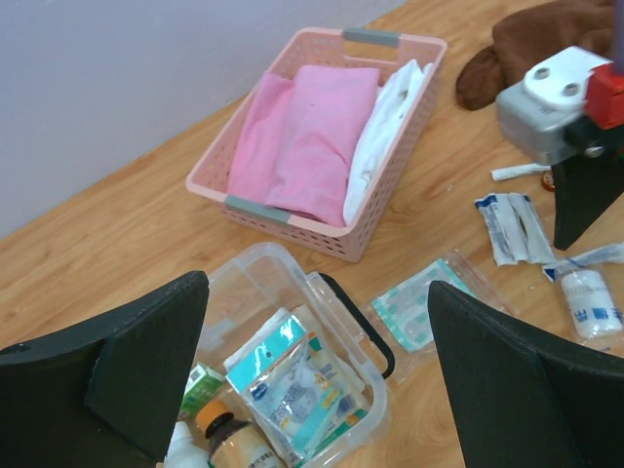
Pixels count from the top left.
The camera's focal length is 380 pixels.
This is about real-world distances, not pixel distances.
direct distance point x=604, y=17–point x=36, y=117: 75 centimetres
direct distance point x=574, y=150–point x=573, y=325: 24 centimetres
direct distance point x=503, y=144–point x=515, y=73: 10 centimetres
